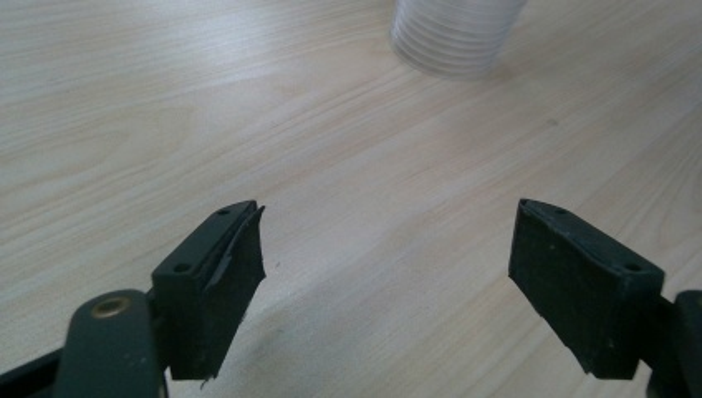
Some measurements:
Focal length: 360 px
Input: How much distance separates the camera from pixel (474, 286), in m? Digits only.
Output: 0.145
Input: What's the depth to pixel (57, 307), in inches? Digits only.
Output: 4.7
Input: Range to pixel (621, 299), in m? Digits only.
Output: 0.065
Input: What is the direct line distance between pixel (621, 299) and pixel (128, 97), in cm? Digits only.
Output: 20.4
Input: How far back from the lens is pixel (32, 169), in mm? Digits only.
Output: 146
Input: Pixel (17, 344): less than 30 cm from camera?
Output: yes
